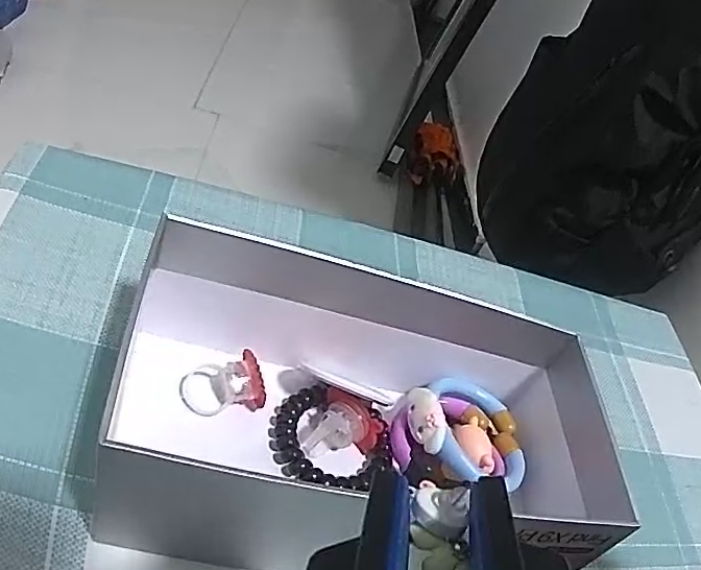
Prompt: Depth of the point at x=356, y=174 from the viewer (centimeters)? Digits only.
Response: 121

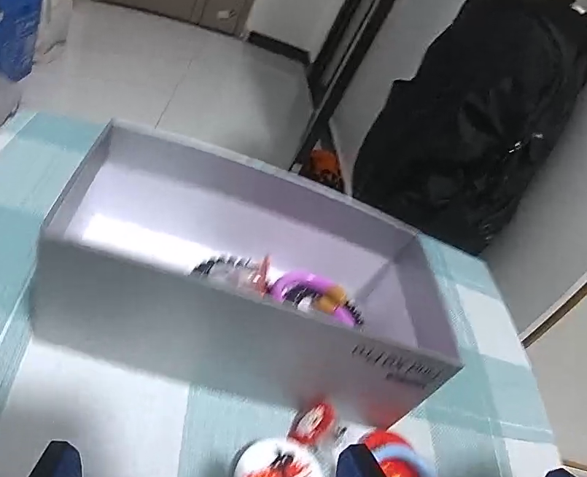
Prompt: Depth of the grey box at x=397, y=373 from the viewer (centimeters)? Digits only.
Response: 18

